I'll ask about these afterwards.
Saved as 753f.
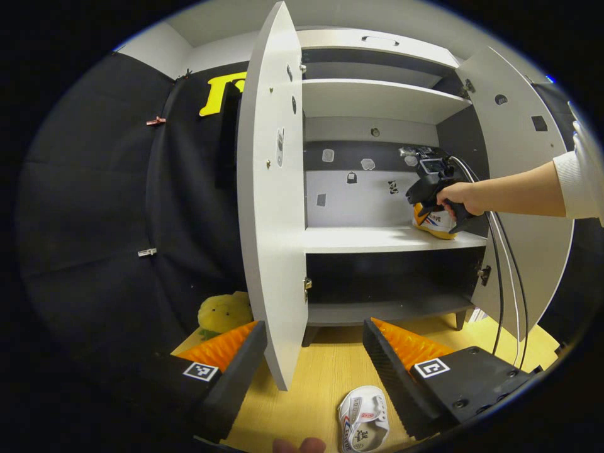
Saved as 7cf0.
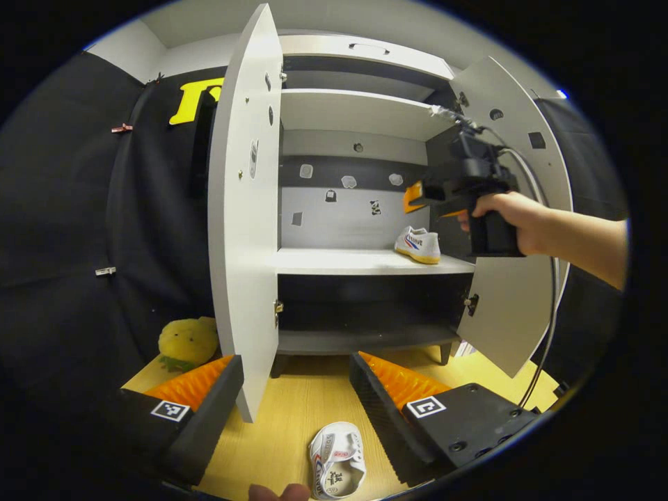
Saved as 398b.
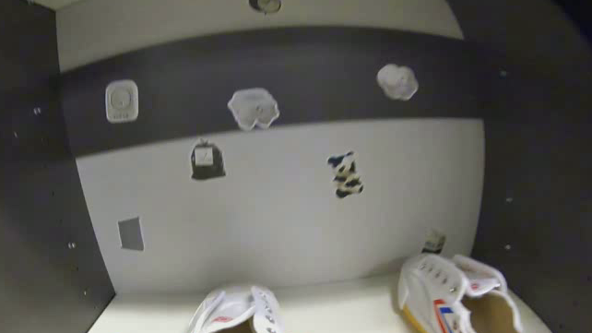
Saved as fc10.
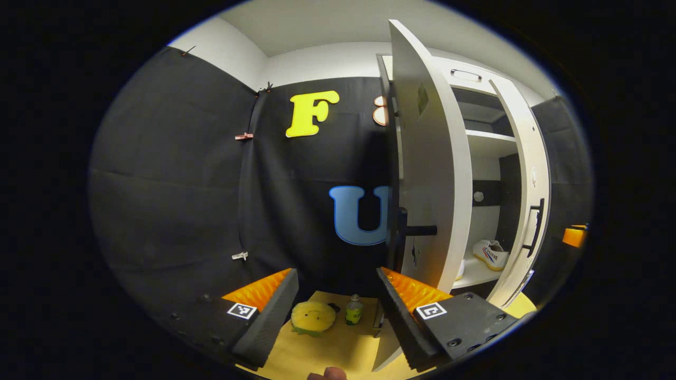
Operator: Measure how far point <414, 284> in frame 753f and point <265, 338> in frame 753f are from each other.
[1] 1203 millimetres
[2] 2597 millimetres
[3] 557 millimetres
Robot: 3
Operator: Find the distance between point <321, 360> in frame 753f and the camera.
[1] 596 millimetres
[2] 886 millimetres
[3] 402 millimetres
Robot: 3
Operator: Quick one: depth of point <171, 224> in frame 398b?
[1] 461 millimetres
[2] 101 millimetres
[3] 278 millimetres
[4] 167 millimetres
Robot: 3
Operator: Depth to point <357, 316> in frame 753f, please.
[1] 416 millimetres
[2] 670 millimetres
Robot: 1
